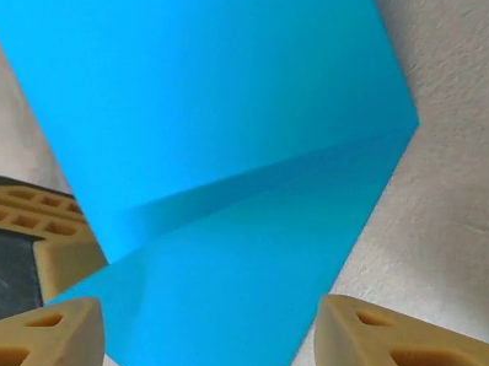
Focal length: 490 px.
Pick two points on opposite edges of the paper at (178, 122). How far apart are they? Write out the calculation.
Actual size: about 8.2 cm
Endpoints: (60, 164), (391, 49)
Size in the image = sqrt((391 - 60)^2 + (164 - 49)^2) = 350 px
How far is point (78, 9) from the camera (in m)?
0.109
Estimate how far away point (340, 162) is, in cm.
10.5
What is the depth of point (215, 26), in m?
0.104
